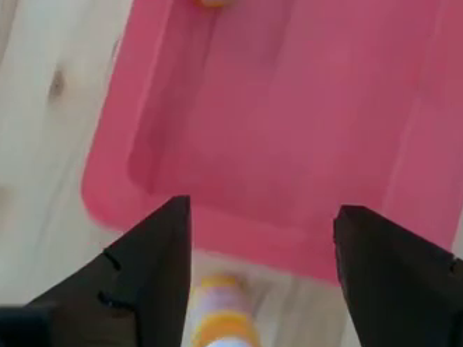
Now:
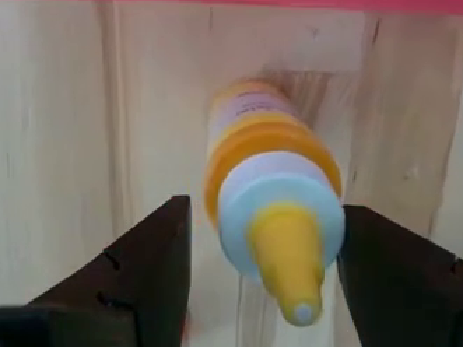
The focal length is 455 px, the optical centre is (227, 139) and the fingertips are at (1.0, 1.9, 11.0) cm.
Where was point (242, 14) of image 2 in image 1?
[228, 234]
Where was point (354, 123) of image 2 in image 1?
[280, 319]
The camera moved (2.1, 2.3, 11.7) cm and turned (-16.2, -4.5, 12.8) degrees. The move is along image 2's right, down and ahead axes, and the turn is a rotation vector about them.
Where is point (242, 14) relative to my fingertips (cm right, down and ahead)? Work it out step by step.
Match in image 1: (228, 234)
Lens distortion: small
Without the rotation = (228, 234) rotated by (16.2, 4.5, -12.8) degrees = (270, 99)
Disparity in y = 99 - 14 = 85 px
Pixels from centre = 99 - 139 = -40 px
Depth = (focal length · move down - pixels from centre · move ahead) / disparity = (455 · 2.3 - (-40) · 11.7) / 85 = (1046.5 - (-468)) / 85 = 1514.5 / 85 = 17.8 cm
Right of the camera = (x - centre x) · depth / focal length = (242 - 227) · 17.8 / 455 = 0.6 cm
Down from the camera = (y - centre y) · depth / focal length = (14 - 139) · 17.8 / 455 = -4.9 cm
Offset = (right, down, depth) - fingertips = (0.6, -4.9, 17.8) - (1.0, 1.9, 11.0) = (-0.4, -6.8, 6.8) cm
Between the fingers? no
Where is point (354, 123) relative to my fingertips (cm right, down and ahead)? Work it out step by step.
Match in image 1: (280, 319)
Lens distortion: small
Without the rotation = (280, 319) rotated by (16.2, 4.5, -12.8) degrees = (335, 165)
Disparity in y = 165 - 123 = 42 px
Pixels from centre = 165 - 139 = 26 px
Depth = (focal length · move down - pixels from centre · move ahead) / disparity = (455 · 2.3 - 26 · 11.7) / 42 = (1046.5 - 304.2) / 42 = 742.3 / 42 = 17.7 cm
Right of the camera = (x - centre x) · depth / focal length = (354 - 227) · 17.7 / 455 = 4.9 cm
Down from the camera = (y - centre y) · depth / focal length = (123 - 139) · 17.7 / 455 = -0.6 cm
Offset = (right, down, depth) - fingertips = (4.9, -0.6, 17.7) - (1.0, 1.9, 11.0) = (3.9, -2.5, 6.7) cm
Between the fingers? no
